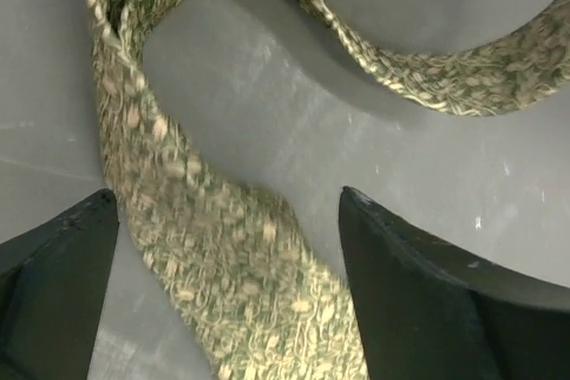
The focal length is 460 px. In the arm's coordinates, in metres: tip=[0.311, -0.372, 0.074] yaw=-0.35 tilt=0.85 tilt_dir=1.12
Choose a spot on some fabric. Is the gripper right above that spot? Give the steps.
Fabric: pixel (270, 316)
Spot straight below the gripper: (223, 195)
Offset right in the image ≈ 0.023 m
Offset up in the image ≈ -0.057 m
Image right, in the arm's axes = (cos(yaw), sin(yaw)) = (cos(-0.35), sin(-0.35)) = (0.939, -0.343)
Image up, in the arm's axes = (-sin(yaw), cos(yaw)) = (0.343, 0.939)
Move = offset right * image right + offset up * image up = 0.023 * (0.939, -0.343) + (-0.057) * (0.343, 0.939) = (0.002, -0.061) m
Goal = tip + move = (0.311, -0.372) + (0.002, -0.061) = (0.313, -0.433) m
Distance to move = sqrt(0.002^2 + (-0.061)^2) = 0.061 m
Lined up (within 0.02 m)? 0.061 >= 0.02, so no
